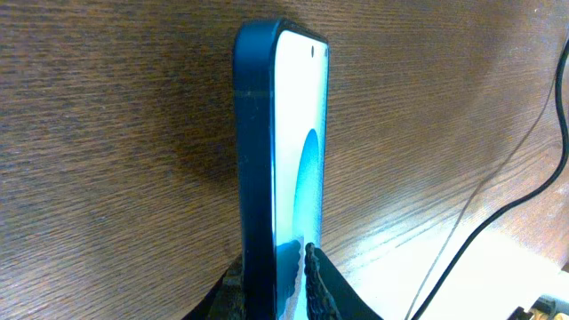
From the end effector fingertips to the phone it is 35 millimeters.
